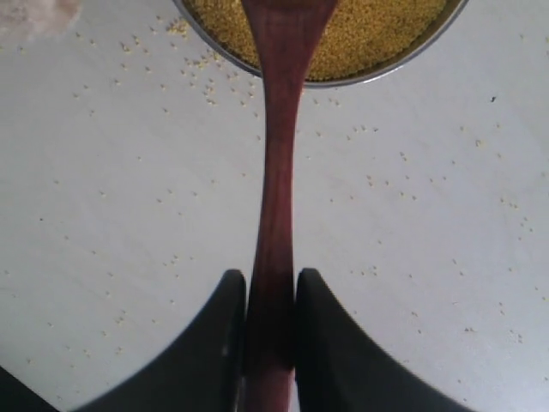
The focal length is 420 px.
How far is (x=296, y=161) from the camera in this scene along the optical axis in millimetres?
258

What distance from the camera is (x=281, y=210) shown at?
0.102m

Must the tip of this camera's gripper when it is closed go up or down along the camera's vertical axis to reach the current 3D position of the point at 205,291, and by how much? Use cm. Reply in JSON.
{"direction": "down", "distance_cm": 3.6}

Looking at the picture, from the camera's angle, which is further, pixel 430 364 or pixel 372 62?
pixel 430 364

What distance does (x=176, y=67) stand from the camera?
23.9cm

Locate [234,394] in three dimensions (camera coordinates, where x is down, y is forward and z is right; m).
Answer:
(0.041, 0.085, -0.008)

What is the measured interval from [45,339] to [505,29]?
0.342 m

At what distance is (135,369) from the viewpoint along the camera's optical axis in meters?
0.290

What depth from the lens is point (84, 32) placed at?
0.232 meters

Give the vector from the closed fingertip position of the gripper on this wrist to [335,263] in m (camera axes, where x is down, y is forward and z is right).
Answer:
(0.018, 0.158, 0.042)

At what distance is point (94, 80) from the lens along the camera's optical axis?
9.40 inches

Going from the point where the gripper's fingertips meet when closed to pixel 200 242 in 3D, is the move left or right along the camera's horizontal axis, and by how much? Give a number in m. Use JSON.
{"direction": "left", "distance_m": 0.045}

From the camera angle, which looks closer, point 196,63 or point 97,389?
point 196,63

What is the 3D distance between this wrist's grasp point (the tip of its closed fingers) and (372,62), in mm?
125

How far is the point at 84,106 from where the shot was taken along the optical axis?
0.795ft

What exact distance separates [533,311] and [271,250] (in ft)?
0.910

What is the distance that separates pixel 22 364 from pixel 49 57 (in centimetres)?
20.0

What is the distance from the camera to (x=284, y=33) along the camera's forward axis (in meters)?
0.106

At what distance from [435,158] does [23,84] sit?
244 millimetres

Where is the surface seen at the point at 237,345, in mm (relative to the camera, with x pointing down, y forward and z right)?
(32, 86, -7)

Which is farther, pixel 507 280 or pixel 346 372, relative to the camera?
pixel 507 280

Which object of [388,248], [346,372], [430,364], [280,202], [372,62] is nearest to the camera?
[346,372]

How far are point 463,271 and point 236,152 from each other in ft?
0.563

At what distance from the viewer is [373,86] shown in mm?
248

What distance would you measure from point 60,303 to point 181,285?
77 mm

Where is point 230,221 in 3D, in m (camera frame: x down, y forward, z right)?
(0.021, 0.266, -0.027)

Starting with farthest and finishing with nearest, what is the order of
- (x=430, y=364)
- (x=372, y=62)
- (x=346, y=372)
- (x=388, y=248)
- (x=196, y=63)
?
(x=430, y=364) → (x=388, y=248) → (x=196, y=63) → (x=372, y=62) → (x=346, y=372)
